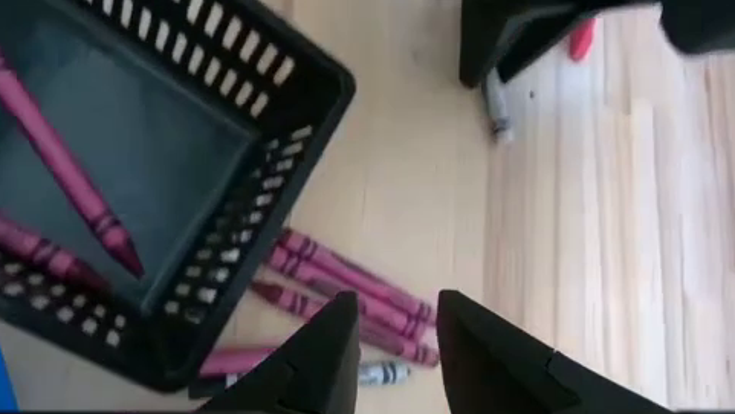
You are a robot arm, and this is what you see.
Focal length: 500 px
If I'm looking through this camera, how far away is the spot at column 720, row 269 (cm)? 34.8
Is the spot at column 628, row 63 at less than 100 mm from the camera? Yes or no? No
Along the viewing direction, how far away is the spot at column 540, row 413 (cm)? 6.0
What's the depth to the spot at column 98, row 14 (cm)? 17.8
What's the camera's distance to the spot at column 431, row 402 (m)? 0.219
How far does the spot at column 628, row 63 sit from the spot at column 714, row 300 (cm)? 17.2
